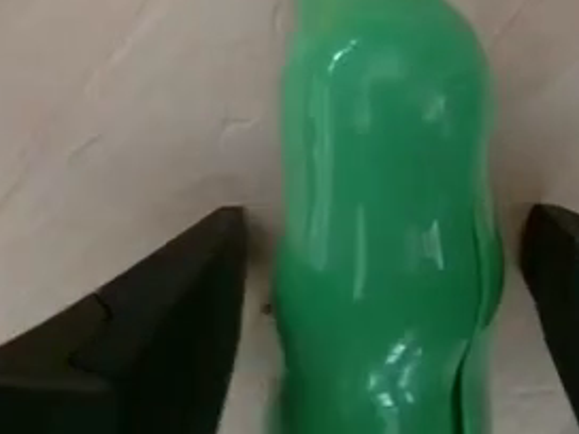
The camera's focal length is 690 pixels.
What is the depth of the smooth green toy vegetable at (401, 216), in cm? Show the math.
Actual size ≈ 2.4 cm
Edges: (288, 212), (493, 220)
Apparent size = √((493 - 288)² + (220 - 212)²) = 205 px
Depth = focal length × actual size / apparent size = 690 × 2.4 / 205 = 8.1 cm
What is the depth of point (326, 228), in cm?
8.0
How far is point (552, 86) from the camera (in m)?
0.100
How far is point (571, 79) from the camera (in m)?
0.100
